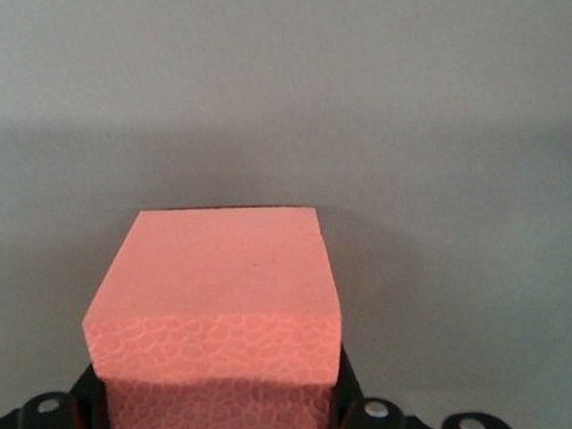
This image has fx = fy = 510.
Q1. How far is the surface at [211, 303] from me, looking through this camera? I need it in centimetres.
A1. 12.7

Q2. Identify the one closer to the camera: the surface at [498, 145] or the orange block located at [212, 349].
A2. orange block located at [212, 349]

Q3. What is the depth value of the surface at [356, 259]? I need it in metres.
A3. 0.197

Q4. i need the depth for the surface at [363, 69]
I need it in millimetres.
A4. 169

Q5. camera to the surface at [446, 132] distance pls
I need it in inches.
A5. 7.1

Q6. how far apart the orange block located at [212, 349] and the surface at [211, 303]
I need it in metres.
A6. 0.011

